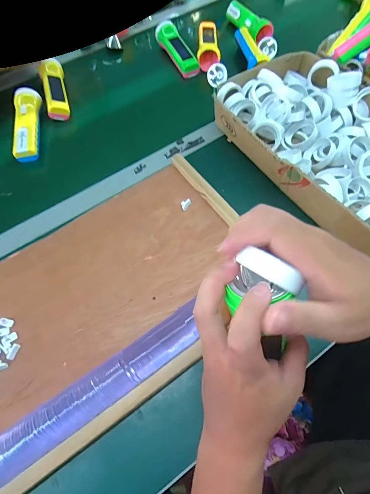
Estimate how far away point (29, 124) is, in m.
0.590
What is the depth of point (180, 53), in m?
0.693
